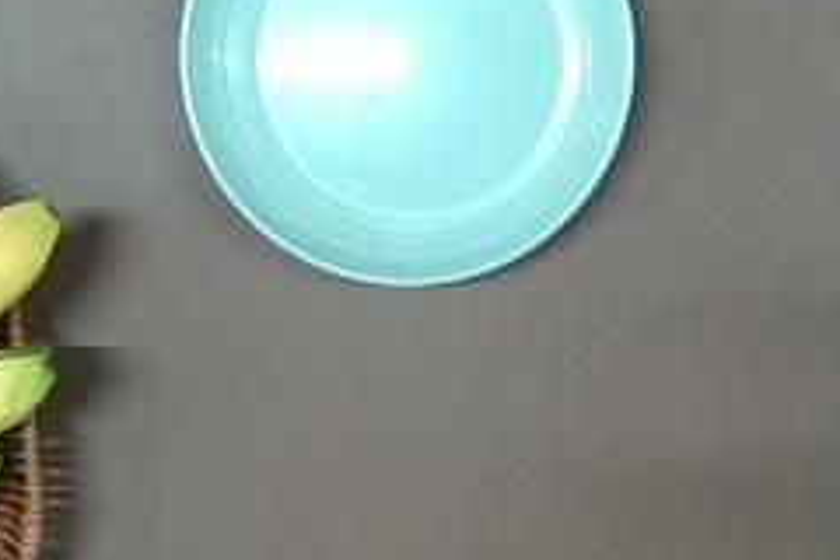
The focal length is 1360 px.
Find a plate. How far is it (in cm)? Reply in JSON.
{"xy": [404, 8], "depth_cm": 60.7}
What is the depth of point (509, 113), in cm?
60.9
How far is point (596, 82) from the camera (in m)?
0.598
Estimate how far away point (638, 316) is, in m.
0.626
